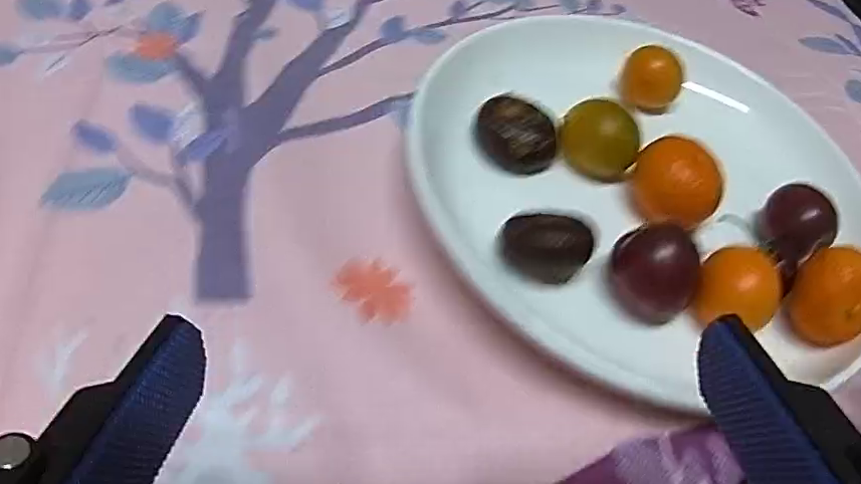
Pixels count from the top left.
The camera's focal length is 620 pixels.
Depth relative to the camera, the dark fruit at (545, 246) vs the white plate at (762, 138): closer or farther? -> Closer.
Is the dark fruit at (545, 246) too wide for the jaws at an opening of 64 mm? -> No.
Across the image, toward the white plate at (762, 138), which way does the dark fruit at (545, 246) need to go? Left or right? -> Right.
